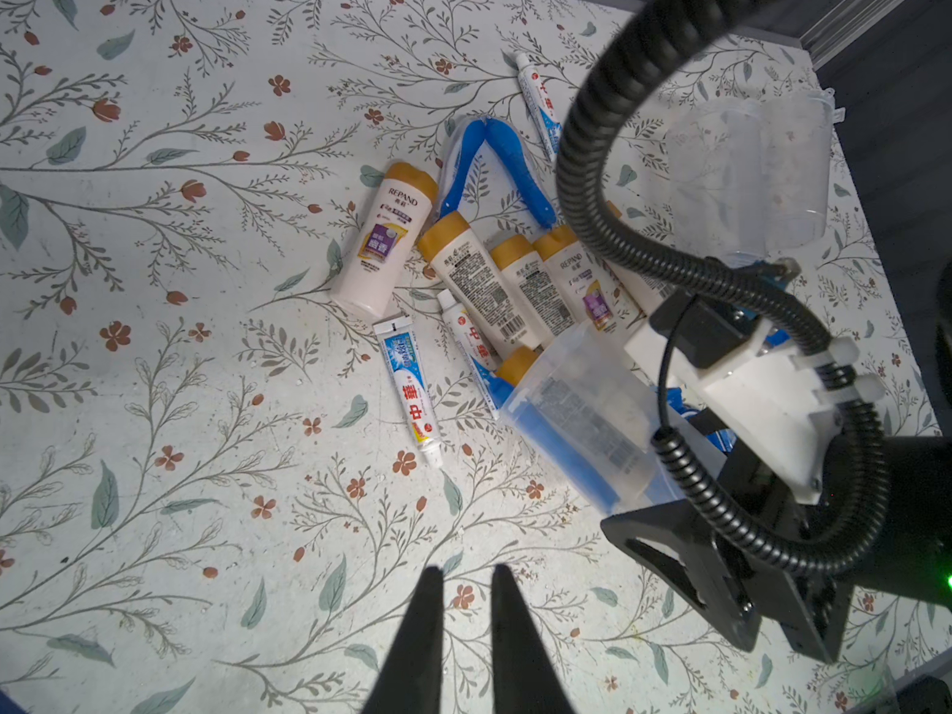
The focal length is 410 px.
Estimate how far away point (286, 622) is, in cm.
25.1
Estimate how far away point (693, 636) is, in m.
0.335
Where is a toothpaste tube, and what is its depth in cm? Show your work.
Pixel: (396, 330)
Edge pixels: (391, 319), (440, 468)
Span in pixels = √((440 - 391)² + (468 - 319)²) = 157 px
True span ≈ 10.8 cm
Depth = focal length × true span / span in pixels = 410 × 10.8 / 157 = 28.2 cm
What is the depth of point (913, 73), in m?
0.533
